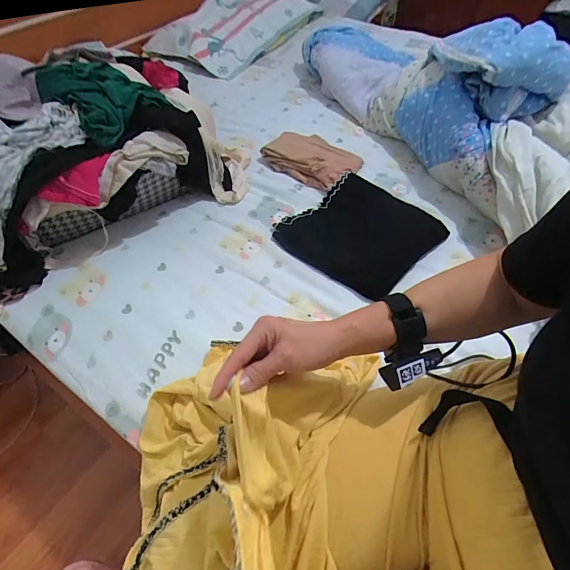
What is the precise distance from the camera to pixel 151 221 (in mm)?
856

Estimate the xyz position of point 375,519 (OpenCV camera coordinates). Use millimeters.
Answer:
(94, 245, 371)

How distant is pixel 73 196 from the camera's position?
2.125 feet

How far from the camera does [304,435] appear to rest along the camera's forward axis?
0.421 metres

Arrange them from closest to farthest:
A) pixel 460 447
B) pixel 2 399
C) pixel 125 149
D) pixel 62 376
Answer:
pixel 460 447 < pixel 62 376 < pixel 125 149 < pixel 2 399

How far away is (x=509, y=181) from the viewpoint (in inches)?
26.47

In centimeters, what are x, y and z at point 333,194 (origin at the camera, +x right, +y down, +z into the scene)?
(11.7, -21.6, 84.9)

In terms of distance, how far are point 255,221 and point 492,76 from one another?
1.842ft

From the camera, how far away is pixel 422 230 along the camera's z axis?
0.791m

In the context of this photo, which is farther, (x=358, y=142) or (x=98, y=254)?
(x=358, y=142)

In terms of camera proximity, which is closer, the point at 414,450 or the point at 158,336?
the point at 414,450

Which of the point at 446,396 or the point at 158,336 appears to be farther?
the point at 158,336

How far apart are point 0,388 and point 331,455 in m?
1.220

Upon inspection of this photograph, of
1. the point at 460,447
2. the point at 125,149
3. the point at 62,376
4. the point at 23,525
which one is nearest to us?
the point at 460,447

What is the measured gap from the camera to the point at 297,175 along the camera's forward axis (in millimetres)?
930

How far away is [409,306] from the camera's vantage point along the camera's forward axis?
15.33 inches

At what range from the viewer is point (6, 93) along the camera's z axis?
71.5 cm

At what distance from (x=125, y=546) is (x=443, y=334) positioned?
871mm

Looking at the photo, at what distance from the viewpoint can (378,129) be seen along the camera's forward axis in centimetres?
103.0

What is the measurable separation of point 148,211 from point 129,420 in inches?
19.85

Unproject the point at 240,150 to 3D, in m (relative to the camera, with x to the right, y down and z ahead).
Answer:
(-0.125, -0.382, 1.010)

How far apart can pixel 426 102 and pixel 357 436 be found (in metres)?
0.798

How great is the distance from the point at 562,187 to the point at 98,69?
3.027 ft
